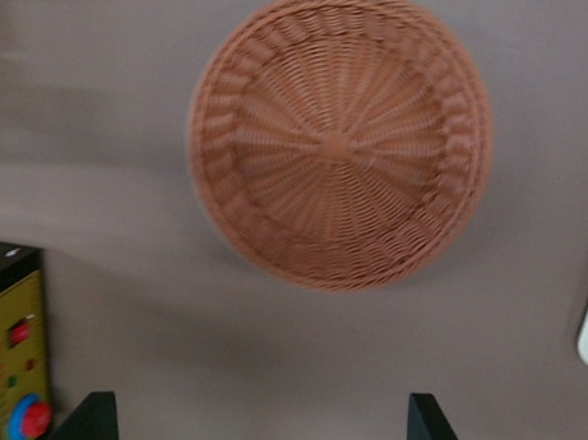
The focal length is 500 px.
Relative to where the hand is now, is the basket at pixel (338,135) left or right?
Right

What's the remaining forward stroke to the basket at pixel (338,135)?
~37.6 centimeters

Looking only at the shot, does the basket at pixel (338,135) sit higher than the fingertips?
Yes

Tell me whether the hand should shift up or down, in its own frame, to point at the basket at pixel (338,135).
Up

